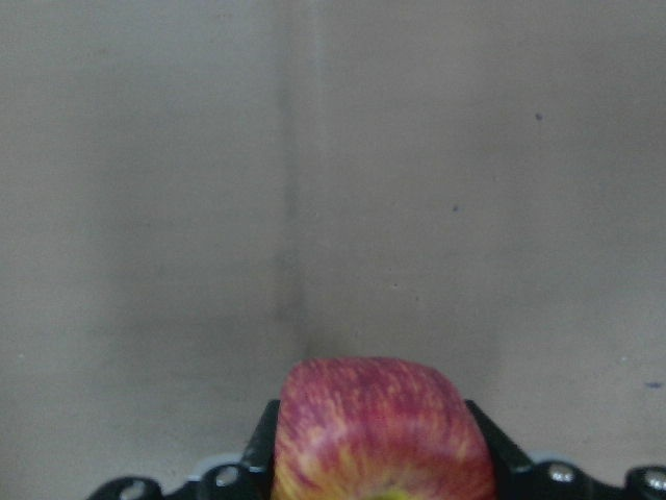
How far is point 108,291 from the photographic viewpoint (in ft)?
0.595

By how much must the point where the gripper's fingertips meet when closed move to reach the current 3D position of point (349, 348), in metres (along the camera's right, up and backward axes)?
(-0.007, 0.022, -0.020)

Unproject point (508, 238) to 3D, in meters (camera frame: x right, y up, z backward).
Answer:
(0.065, 0.005, -0.182)

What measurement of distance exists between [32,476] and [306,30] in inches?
7.72

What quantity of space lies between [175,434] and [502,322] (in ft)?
0.423

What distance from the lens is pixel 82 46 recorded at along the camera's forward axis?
0.182 metres

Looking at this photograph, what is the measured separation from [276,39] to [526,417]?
0.557 ft

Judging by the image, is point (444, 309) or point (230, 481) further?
point (444, 309)

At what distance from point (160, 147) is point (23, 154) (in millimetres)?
53

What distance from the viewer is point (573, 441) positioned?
18.1 centimetres

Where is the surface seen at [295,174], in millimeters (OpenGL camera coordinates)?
(-15, 29, -181)

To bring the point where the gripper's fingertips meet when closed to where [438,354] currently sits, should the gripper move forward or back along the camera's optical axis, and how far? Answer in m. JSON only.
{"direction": "forward", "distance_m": 0.020}

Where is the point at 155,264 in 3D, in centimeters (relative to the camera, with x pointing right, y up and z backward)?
(-6.7, -0.5, -18.1)

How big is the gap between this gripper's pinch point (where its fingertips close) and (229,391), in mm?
55

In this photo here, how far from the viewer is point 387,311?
181 millimetres

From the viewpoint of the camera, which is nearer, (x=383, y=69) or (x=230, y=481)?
(x=230, y=481)

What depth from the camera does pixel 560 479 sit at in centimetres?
10.5

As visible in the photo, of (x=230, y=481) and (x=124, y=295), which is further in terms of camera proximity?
(x=124, y=295)

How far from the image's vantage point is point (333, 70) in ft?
0.597

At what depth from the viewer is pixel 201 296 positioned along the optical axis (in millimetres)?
181

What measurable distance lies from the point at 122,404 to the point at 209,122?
0.363ft

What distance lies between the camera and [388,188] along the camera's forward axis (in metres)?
0.182

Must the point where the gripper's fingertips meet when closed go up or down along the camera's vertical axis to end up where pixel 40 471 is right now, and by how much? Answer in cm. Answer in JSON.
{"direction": "down", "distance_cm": 2.4}

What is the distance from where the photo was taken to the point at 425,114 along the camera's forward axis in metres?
0.182
